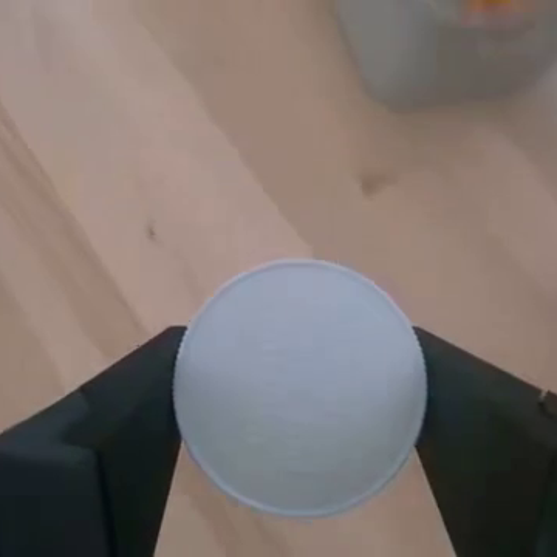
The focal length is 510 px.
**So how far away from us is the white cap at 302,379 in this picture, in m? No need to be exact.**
~0.09 meters.

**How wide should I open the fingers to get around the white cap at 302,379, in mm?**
~45 millimeters.

